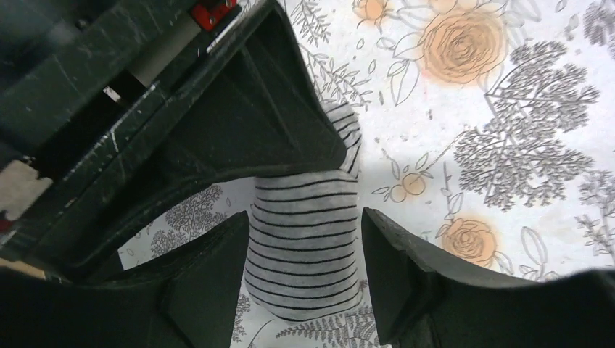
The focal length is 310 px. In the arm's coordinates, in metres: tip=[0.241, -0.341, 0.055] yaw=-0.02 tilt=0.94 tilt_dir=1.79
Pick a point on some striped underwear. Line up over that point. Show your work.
Striped underwear: at (302, 279)
Where the gripper would land: (304, 216)
Offset right in the image ~ -0.003 m
Offset up in the image ~ -0.032 m
Image right, in the arm's axes = (cos(yaw), sin(yaw)) = (cos(-0.02), sin(-0.02)) = (1.000, -0.020)
Image up, in the arm's axes = (-sin(yaw), cos(yaw)) = (0.020, 1.000)
Move = offset right * image right + offset up * image up = -0.003 * (1.000, -0.020) + (-0.032) * (0.020, 1.000) = (-0.004, -0.032) m
New position = tip + move = (0.241, -0.341) + (-0.004, -0.032) = (0.237, -0.373) m
Length of the move = sqrt((-0.004)**2 + (-0.032)**2) = 0.032 m
Lined up already (within 0.02 m)? 0.032 >= 0.02, so no
